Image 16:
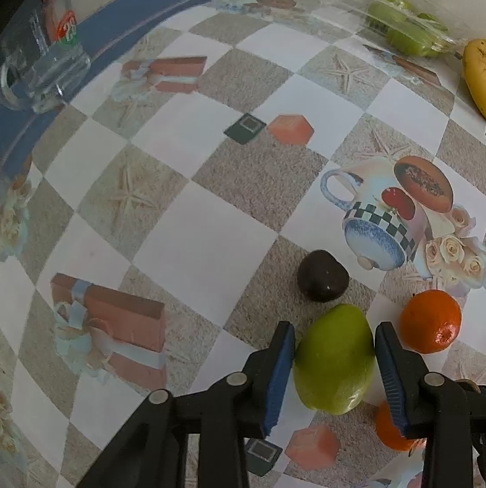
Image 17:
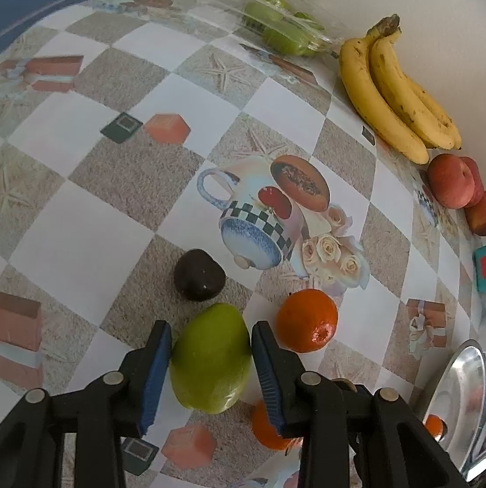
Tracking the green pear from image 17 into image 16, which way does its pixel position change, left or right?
right
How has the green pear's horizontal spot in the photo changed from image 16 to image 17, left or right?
left
